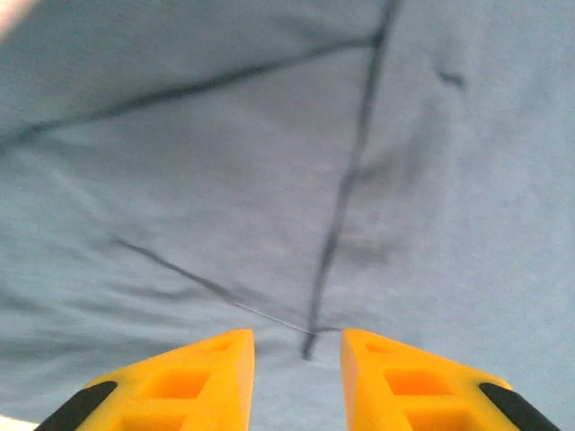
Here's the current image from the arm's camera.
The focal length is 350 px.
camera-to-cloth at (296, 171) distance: 14.3cm.
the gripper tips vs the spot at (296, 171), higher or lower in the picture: Lower.
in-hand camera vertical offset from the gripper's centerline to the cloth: Up 2.6cm.
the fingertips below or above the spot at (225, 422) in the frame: Above.
